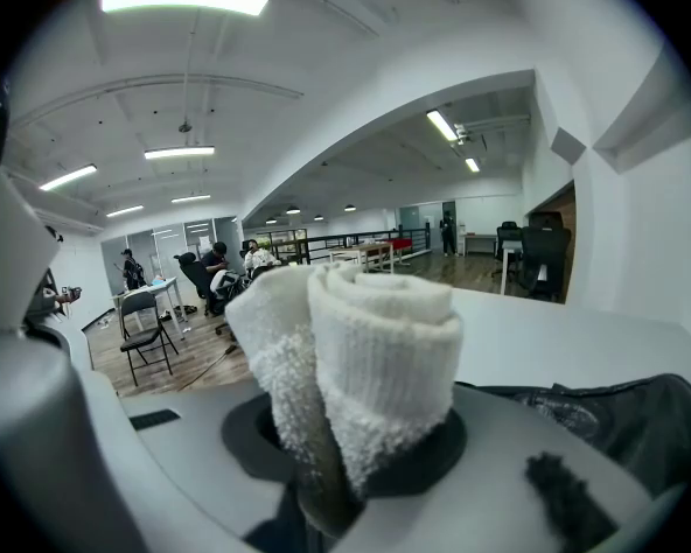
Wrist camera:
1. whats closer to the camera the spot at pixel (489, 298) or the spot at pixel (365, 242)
The spot at pixel (489, 298).
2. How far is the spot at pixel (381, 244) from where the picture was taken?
Approximately 11.3 feet.
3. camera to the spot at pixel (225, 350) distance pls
Approximately 5.1 feet.
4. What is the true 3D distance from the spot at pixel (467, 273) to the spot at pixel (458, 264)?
Approximately 3.2 feet.
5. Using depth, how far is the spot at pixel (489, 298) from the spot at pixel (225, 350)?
Approximately 7.1 feet.
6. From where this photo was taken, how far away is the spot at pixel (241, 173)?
Approximately 16.8 feet.
